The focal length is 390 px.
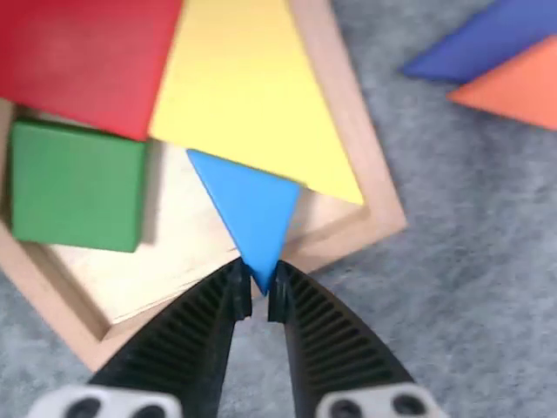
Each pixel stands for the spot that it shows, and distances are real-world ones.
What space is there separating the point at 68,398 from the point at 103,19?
9.7cm

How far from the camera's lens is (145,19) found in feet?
0.373

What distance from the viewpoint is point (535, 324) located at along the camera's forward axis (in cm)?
17.8

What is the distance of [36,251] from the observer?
136 millimetres

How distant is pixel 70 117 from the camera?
0.393 feet

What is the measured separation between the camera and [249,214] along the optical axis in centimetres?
12.7

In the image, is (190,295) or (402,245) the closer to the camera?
(190,295)

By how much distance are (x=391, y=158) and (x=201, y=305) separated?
8.3 centimetres

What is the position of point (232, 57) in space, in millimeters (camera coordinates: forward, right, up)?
(120, -12, 44)

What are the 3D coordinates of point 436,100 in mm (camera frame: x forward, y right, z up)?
(137, 56, 36)

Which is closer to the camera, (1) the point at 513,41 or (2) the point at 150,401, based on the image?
(2) the point at 150,401

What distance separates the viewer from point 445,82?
0.135m

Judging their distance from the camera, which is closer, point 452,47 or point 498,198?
point 452,47

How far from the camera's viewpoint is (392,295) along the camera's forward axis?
0.161m

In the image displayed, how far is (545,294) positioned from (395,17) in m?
0.135

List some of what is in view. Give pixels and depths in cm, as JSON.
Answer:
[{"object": "small light-blue triangle", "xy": [253, 210], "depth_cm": 12.8}, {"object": "yellow triangle", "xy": [253, 97], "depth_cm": 12.4}, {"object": "red triangle", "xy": [88, 52], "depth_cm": 11.5}, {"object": "green square", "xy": [79, 183], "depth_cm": 12.6}]

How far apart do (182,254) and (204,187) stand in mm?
32

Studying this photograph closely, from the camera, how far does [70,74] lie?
0.116 m
